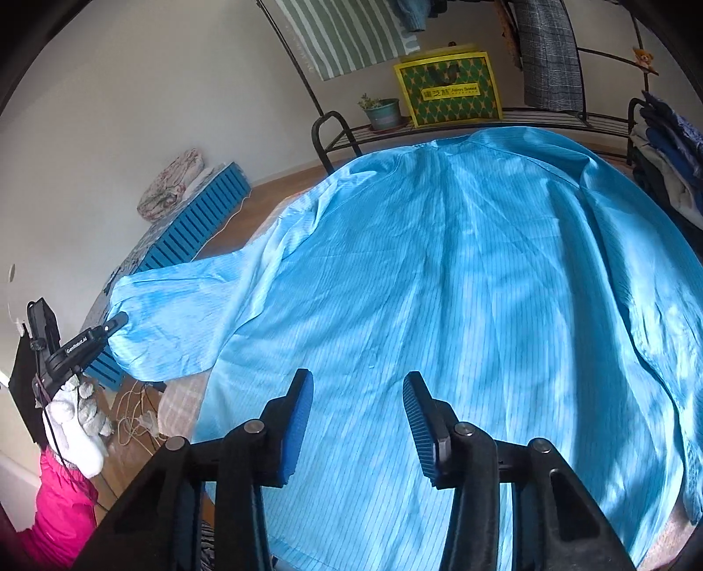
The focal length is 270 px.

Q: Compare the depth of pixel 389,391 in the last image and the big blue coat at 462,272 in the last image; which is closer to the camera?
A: pixel 389,391 in the last image
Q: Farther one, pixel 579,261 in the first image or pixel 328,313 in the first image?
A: pixel 328,313 in the first image
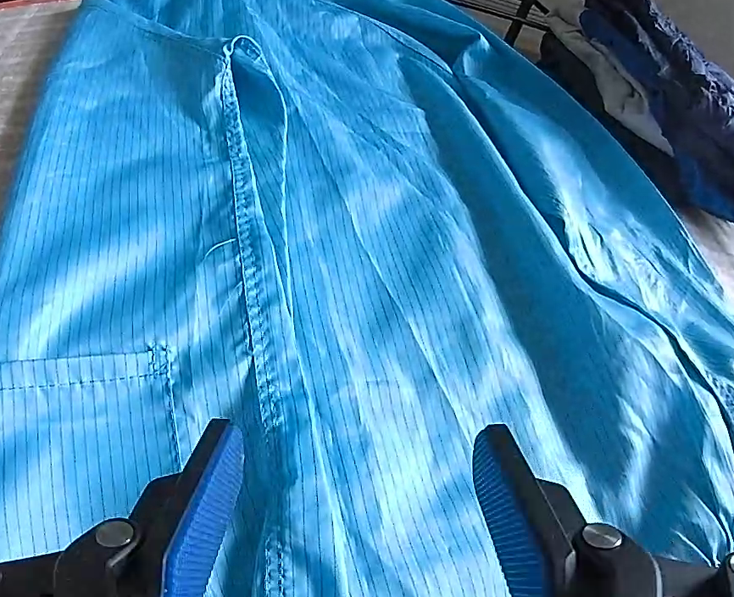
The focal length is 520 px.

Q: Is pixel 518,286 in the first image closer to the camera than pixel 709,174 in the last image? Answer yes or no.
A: Yes
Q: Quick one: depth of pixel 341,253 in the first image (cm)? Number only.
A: 40.0
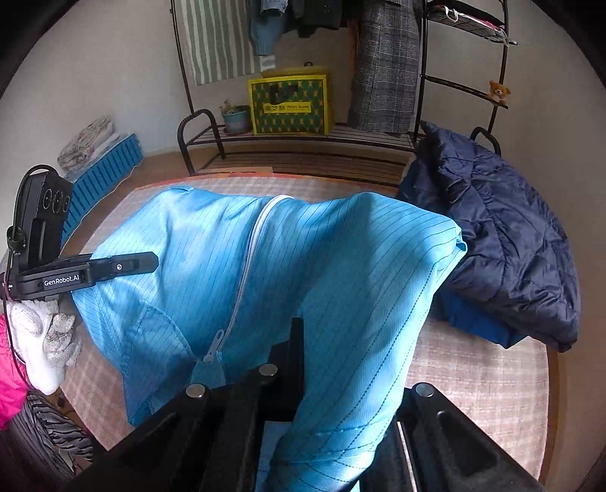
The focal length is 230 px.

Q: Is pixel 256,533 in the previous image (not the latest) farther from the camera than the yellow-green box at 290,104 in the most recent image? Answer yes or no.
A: No
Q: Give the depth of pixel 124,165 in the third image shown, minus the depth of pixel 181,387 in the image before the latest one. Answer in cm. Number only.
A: 126.0
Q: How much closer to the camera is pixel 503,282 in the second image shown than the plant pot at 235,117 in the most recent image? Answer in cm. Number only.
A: 58.4
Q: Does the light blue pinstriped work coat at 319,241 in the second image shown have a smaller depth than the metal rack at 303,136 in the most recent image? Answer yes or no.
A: Yes
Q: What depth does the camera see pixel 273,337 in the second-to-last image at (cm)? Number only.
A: 23.8
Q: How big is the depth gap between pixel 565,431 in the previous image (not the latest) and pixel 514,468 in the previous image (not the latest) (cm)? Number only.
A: 17.4
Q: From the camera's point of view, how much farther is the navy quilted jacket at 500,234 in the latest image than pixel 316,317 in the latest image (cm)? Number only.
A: 7.1
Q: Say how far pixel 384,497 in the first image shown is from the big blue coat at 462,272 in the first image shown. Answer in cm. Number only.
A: 23.4
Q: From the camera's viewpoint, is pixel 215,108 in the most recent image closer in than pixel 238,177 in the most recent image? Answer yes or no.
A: No
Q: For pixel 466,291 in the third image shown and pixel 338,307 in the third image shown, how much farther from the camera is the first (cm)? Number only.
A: 10.1
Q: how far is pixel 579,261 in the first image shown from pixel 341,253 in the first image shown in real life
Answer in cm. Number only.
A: 32.2
